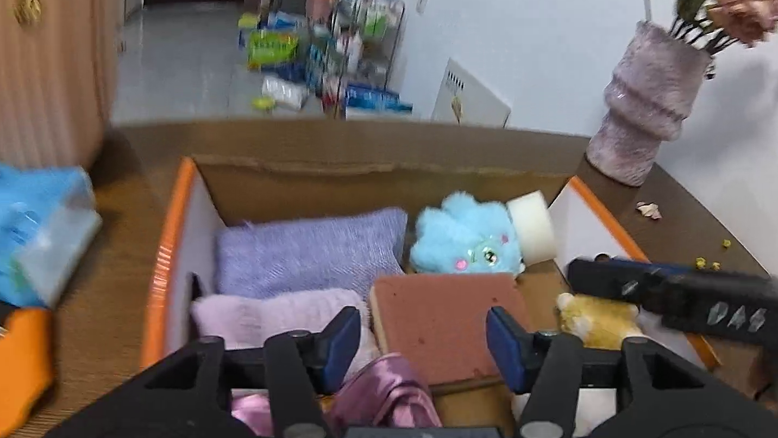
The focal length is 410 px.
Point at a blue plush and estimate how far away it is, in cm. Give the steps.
Pixel: (464, 236)
Edges: (416, 231), (515, 235)
Size in the image = sqrt((515 - 416)**2 + (235 - 231)**2) = 99 px
Real size ~ 8.0 cm
Distance = focal length * real size / size in the image = 410 * 8.0 / 99 = 33.1 cm
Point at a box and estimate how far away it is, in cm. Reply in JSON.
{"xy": [216, 192], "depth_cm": 26.4}
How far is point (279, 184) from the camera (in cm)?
27.9
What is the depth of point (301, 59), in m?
2.313
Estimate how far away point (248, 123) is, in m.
0.423
